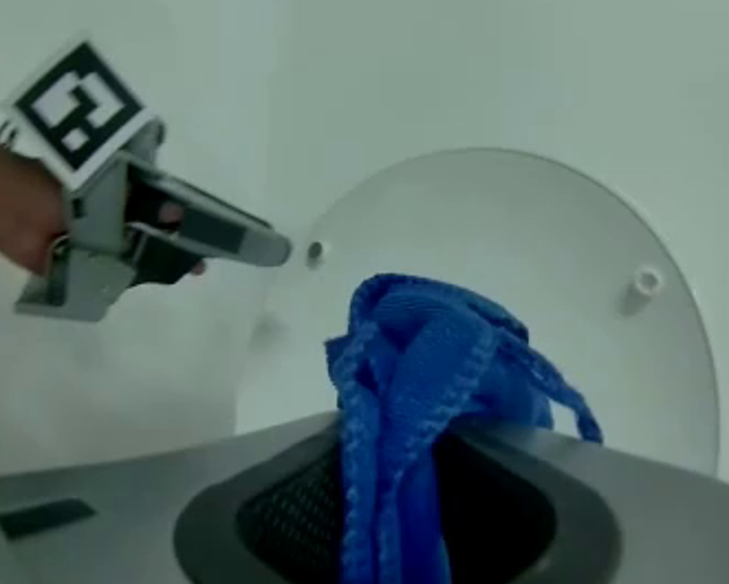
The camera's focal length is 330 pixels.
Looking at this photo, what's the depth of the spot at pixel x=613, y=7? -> About 30.0 cm.
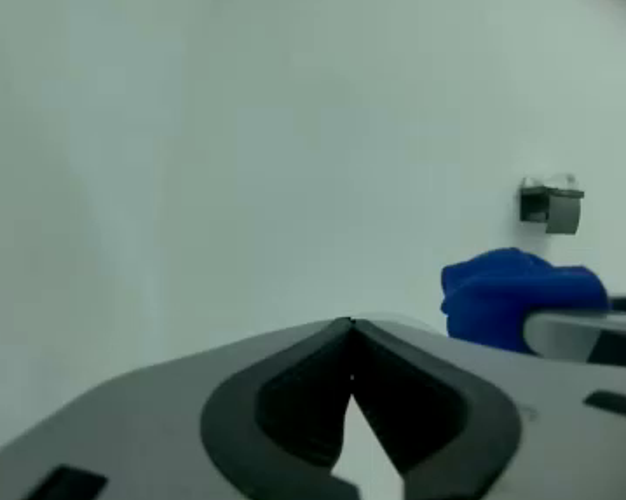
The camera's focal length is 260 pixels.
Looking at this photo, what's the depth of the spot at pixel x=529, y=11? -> About 48.7 cm.
